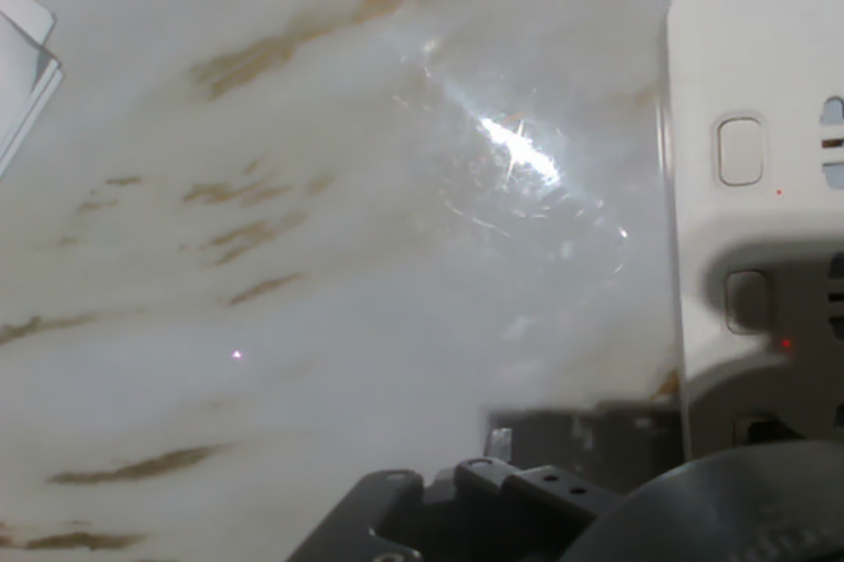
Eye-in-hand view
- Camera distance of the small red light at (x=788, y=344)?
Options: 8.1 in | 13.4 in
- 8.1 in
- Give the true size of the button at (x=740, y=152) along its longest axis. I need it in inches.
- 0.7 in.
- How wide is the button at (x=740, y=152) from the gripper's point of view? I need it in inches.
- 0.5 in.
